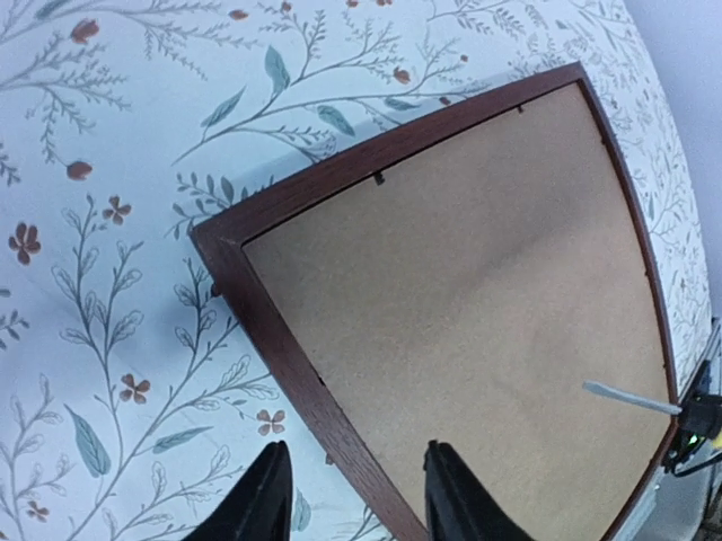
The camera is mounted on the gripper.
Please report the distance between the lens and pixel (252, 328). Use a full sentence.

The z-distance from the camera to pixel (252, 328) is 149 mm.

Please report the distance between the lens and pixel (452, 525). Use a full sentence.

The z-distance from the camera to pixel (452, 525) is 70 mm.

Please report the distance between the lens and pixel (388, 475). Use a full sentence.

The z-distance from the camera to pixel (388, 475) is 176 mm.

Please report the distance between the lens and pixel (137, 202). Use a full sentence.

The z-distance from the camera to pixel (137, 202) is 143 mm.

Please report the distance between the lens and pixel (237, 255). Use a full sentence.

The z-distance from the camera to pixel (237, 255) is 147 mm.

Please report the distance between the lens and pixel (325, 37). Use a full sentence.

The z-distance from the camera to pixel (325, 37) is 183 mm.

